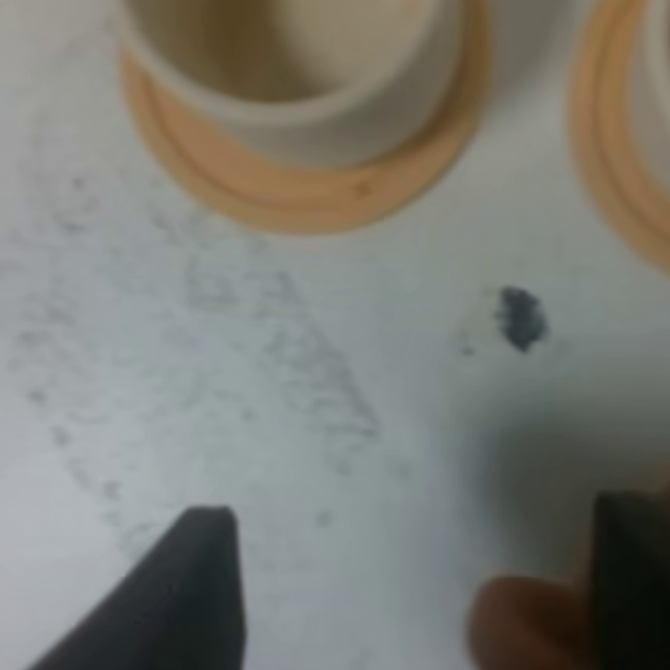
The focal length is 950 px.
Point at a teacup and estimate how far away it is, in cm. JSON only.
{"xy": [313, 41], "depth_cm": 18.3}
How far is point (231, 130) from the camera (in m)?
0.156
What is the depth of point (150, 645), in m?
0.085
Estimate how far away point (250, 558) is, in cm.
18.5
